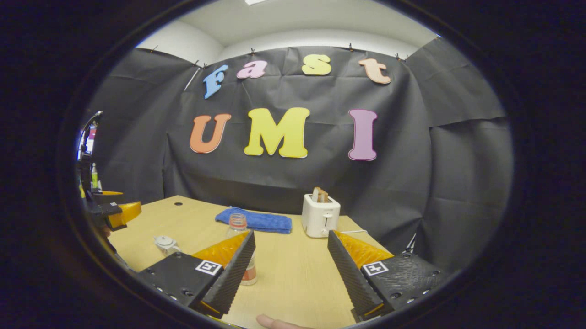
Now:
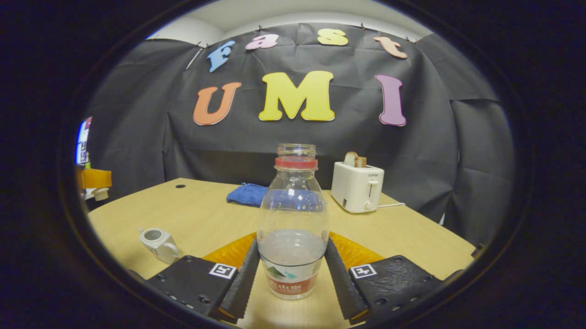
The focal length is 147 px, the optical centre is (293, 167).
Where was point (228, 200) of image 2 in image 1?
[216, 220]
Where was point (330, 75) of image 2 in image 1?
[307, 112]
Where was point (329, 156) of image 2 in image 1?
[300, 188]
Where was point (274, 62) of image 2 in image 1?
[260, 95]
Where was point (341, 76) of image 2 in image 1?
[318, 111]
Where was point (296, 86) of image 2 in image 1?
[276, 123]
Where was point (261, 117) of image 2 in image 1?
[246, 151]
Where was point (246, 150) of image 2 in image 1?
[233, 179]
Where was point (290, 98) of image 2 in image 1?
[270, 135]
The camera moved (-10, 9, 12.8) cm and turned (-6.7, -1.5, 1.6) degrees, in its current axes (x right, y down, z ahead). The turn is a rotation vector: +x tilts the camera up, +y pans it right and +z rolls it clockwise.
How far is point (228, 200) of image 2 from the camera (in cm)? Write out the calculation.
Match in image 1: (216, 220)
Lens distortion: too large to triangulate
Depth ~ 48.0 cm
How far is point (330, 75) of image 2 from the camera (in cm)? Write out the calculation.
Match in image 1: (307, 112)
Lens distortion: too large to triangulate
Depth ~ 58.8 cm
